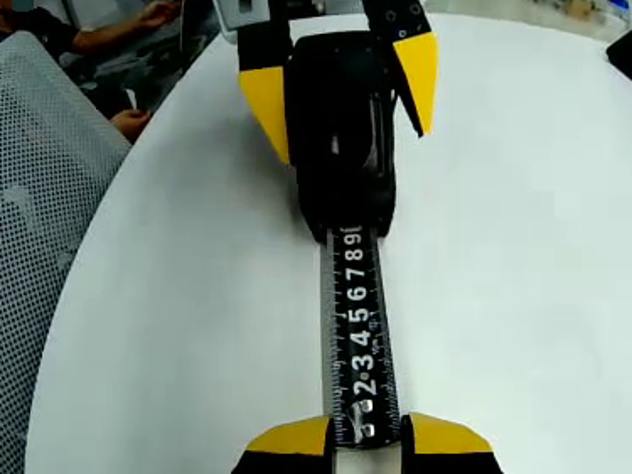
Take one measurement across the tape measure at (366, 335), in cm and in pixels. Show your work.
True size ≈ 2.3 cm
Edge pixels: (328, 341), (388, 333)
Size in pixels = √((388 - 328)² + (341 - 333)²) = 61 px
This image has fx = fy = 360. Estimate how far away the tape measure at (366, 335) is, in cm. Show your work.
Depth = focal length · true size / size in pixels = 360 · 2.3 / 61 = 13.6 cm
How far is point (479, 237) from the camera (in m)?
0.18
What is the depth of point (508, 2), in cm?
281.7
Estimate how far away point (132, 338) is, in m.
0.14
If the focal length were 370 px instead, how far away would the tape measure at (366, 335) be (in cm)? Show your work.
Depth = focal length · true size / size in pixels = 370 · 2.3 / 61 = 14.0 cm
